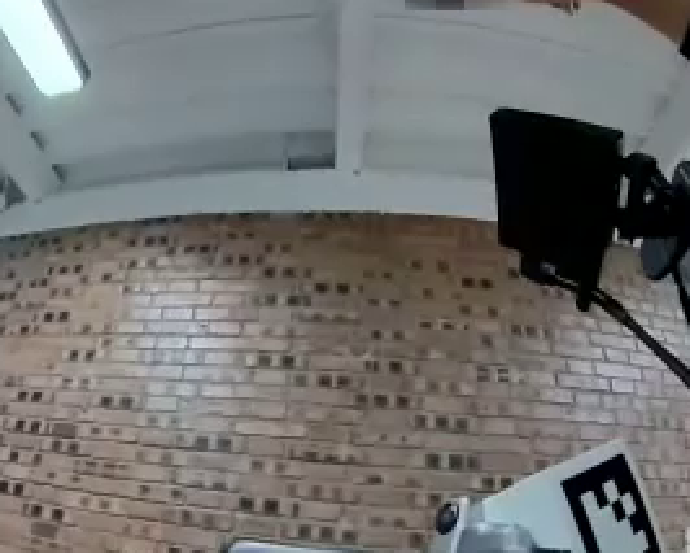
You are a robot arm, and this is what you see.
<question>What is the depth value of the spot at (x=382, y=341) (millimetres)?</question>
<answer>1395 mm</answer>
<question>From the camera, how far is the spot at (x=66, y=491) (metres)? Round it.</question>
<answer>0.92 m</answer>
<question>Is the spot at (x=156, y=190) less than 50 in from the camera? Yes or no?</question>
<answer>no</answer>
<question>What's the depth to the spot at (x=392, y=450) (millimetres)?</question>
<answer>1177 mm</answer>
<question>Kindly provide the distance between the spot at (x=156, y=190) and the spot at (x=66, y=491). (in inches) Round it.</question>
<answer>55 in</answer>
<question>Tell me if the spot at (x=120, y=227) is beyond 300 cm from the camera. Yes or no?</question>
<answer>no</answer>
